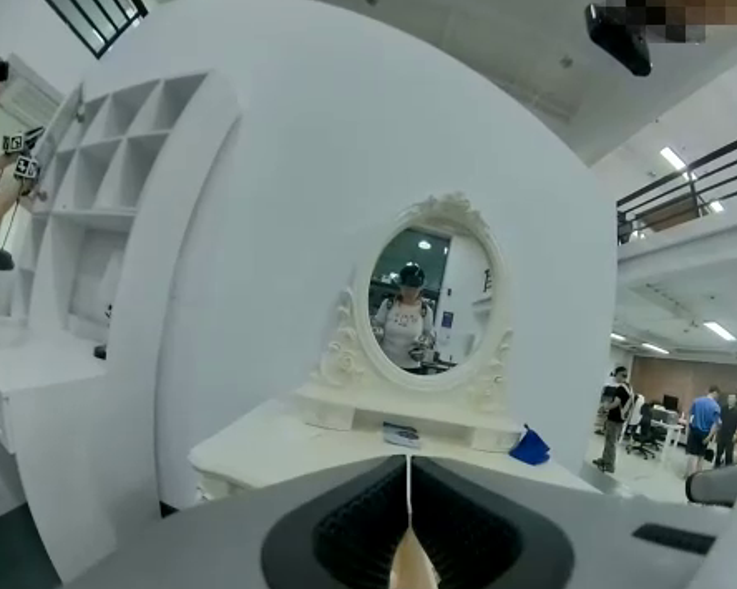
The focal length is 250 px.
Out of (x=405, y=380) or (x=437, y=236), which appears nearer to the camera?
(x=405, y=380)

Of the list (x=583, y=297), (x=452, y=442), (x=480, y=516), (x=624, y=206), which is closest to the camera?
(x=480, y=516)

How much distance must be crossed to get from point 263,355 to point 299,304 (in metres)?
0.225

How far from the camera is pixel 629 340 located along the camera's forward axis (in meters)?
3.730

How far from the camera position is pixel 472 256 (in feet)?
2.896

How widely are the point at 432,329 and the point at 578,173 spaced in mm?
1130

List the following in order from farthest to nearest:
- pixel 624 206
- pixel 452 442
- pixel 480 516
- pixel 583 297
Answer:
1. pixel 624 206
2. pixel 583 297
3. pixel 452 442
4. pixel 480 516

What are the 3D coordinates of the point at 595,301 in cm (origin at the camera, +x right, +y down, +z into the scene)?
(101.3, -0.7, 86.8)

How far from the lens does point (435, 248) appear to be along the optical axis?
2.927 feet

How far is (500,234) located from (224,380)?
3.856 ft

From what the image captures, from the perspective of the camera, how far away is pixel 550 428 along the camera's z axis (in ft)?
2.512

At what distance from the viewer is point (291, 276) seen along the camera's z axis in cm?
89.7

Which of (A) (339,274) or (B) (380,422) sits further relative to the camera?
(A) (339,274)

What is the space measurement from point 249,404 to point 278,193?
78.9cm

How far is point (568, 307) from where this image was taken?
2.799ft

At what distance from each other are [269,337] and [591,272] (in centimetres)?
138.2

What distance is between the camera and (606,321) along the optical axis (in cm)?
85.8

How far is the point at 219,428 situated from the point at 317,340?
1.715 feet

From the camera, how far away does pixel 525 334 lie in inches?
32.60

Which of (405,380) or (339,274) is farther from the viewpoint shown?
(339,274)

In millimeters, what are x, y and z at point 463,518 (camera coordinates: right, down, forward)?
(27, 67, 53)

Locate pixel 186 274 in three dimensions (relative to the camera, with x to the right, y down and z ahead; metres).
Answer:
(-0.713, -0.096, 0.914)

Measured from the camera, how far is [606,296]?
0.878 meters
